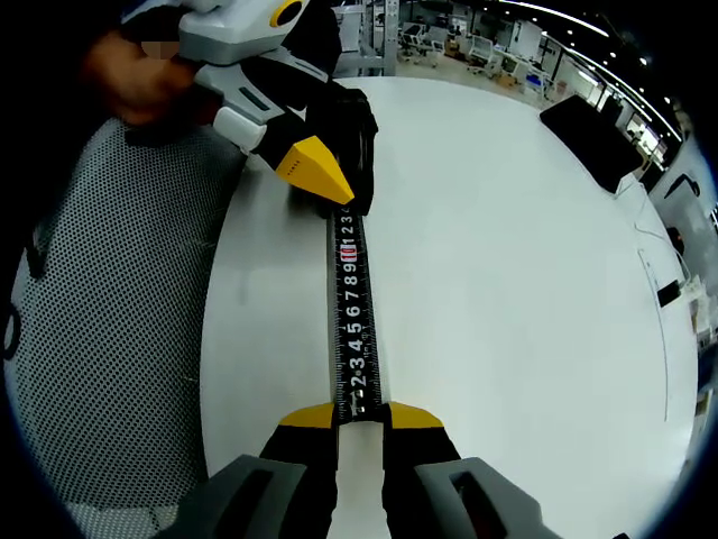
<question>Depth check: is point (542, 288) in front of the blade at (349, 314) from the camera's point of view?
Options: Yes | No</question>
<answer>No</answer>
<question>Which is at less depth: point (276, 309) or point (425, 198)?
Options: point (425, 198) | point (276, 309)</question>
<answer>point (276, 309)</answer>
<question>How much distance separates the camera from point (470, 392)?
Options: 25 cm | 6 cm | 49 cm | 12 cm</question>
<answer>12 cm</answer>
